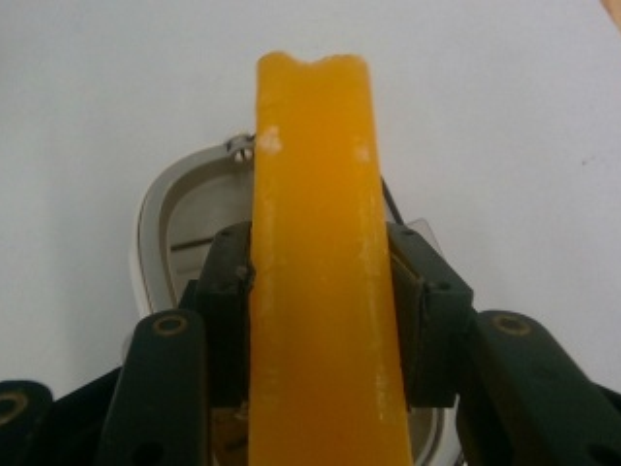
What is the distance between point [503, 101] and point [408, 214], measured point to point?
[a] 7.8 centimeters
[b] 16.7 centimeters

a

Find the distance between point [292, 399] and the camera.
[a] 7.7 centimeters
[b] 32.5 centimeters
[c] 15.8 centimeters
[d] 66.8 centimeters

a

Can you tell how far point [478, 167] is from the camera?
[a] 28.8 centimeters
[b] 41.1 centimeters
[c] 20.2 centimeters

c

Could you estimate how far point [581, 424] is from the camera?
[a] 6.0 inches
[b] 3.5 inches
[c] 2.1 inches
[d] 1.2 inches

c

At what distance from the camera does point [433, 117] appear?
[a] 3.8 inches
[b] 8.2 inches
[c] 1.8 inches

b

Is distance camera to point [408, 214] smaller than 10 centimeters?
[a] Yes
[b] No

b

